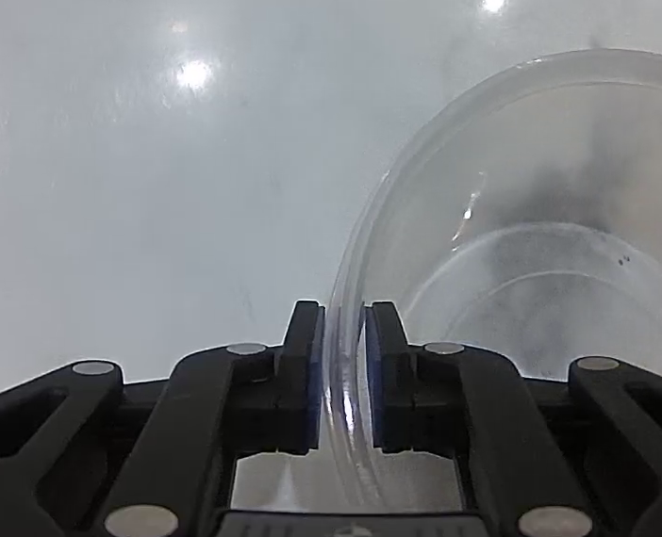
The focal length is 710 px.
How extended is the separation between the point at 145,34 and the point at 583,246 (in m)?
0.171

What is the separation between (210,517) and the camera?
6.5 centimetres

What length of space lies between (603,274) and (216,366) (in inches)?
6.16

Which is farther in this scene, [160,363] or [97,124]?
[97,124]

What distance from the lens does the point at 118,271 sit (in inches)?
8.23

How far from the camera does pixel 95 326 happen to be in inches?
7.98

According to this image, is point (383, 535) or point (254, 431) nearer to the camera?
point (383, 535)

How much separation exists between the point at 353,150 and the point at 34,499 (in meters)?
0.182

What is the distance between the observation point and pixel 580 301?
219mm

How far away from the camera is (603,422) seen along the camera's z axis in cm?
8.5

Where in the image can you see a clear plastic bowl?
[599, 186]

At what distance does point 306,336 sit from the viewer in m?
0.128

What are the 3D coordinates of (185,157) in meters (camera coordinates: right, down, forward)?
(-0.048, -0.035, 0.224)

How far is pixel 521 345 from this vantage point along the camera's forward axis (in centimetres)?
21.5

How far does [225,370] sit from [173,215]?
4.80 inches

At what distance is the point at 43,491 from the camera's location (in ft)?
0.227

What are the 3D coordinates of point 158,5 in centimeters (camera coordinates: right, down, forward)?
(-6.5, -9.7, 24.4)
